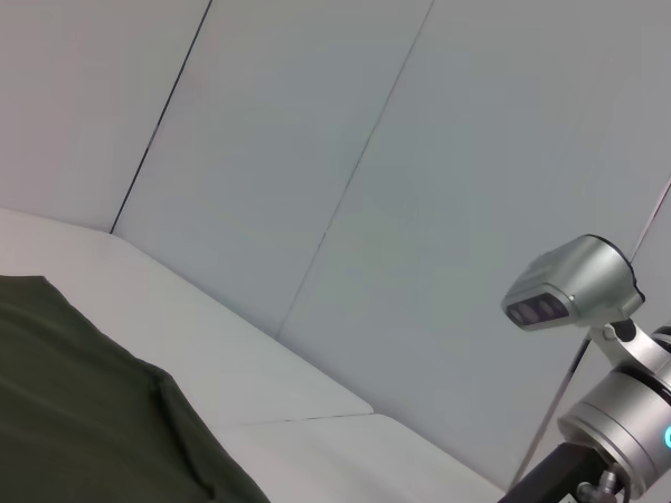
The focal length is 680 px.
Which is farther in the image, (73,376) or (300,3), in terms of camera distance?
(300,3)

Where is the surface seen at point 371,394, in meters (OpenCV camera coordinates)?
(0.047, 0.187, 0.893)

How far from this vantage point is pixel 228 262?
1.036 m

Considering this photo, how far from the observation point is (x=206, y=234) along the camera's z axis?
106.1 centimetres

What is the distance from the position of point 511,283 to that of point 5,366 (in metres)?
0.568

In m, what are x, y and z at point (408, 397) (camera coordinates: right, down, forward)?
(0.093, 0.186, 0.872)

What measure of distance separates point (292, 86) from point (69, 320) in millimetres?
525

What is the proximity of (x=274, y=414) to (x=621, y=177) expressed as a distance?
0.476 m

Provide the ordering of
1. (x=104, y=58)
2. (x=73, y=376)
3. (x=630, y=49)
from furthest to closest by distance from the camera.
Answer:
1. (x=104, y=58)
2. (x=630, y=49)
3. (x=73, y=376)

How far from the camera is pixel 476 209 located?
87.2 cm

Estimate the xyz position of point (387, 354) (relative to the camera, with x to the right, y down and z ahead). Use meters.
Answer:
(0.068, 0.136, 0.896)

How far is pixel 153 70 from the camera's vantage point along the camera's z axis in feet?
3.518

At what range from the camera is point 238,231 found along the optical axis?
1035 mm

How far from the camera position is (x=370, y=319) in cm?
91.6

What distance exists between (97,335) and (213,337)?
21.3 centimetres

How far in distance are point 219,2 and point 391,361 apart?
0.637 metres

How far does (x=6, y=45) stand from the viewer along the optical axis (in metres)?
0.875

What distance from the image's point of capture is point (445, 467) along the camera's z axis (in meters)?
0.771

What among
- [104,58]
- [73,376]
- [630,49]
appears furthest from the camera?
[104,58]

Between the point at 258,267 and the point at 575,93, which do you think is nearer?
the point at 575,93

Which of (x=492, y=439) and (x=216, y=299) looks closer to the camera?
(x=492, y=439)

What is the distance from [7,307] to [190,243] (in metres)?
0.470

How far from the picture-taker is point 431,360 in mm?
868
